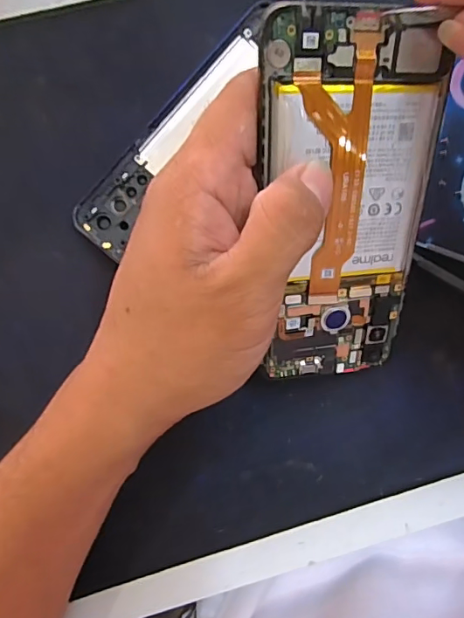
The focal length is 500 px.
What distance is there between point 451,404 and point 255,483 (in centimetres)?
11.8

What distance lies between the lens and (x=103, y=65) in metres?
0.286

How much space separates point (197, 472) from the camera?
0.261 m

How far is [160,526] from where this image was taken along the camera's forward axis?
0.841ft

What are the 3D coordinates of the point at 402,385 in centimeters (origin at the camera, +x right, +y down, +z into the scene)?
(9.6, 4.4, 26.5)

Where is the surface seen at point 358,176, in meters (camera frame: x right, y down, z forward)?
(0.050, -0.050, 0.192)

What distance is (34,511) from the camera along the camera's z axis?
7.42 inches

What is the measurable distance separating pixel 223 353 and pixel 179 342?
0.015 m

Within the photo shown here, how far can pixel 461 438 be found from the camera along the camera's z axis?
0.262 meters

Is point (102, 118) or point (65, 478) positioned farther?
point (102, 118)

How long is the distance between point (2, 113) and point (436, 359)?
26.6cm

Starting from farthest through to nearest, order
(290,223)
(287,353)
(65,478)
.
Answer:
(287,353)
(65,478)
(290,223)

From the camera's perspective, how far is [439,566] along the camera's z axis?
0.271 m

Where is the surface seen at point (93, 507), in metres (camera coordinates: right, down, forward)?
(-0.057, 0.085, 0.208)

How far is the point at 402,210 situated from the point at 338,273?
0.037 metres

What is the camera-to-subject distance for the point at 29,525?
0.623 feet

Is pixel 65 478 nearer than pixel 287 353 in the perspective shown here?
Yes

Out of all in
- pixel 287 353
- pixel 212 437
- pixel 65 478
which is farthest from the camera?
pixel 212 437

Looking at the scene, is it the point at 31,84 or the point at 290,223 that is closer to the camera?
the point at 290,223

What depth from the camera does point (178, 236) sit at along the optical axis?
0.169 m

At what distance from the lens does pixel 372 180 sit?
0.196m

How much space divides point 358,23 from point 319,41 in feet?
0.047

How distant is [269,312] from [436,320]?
0.140 meters
